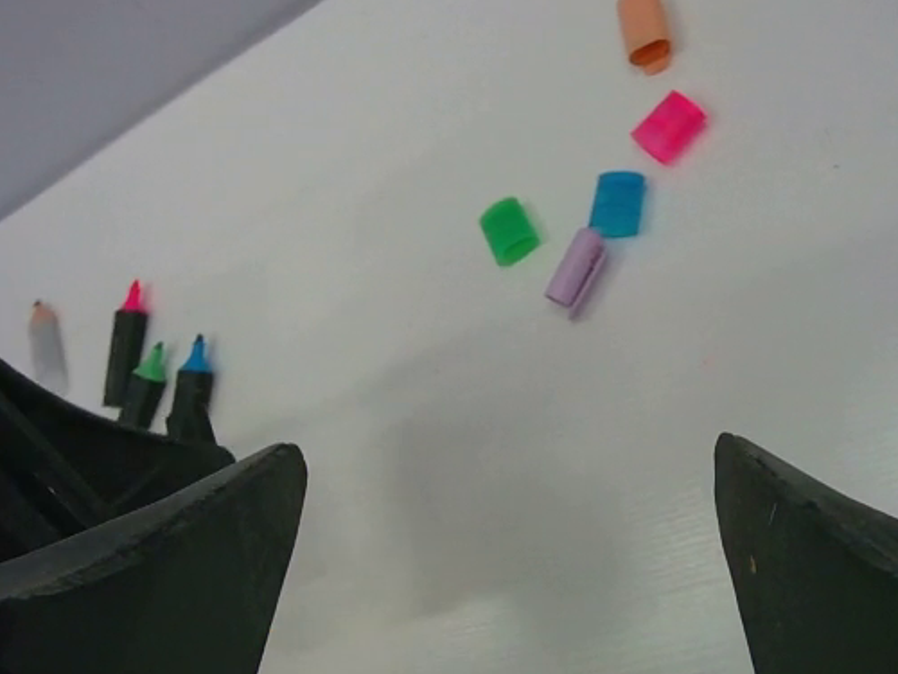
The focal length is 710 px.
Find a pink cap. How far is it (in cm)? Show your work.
Position in the image: (665, 133)
Opposite edges: (649, 151), (694, 102)
Span in the image = √((694 - 649)² + (151 - 102)²) = 67 px
True span ≈ 3.2 cm
Distance from the camera = focal length · true span / span in the image = 710 · 3.2 / 67 = 33.9 cm
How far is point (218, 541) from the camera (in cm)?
10.8
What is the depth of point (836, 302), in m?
0.306
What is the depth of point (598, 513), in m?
0.334
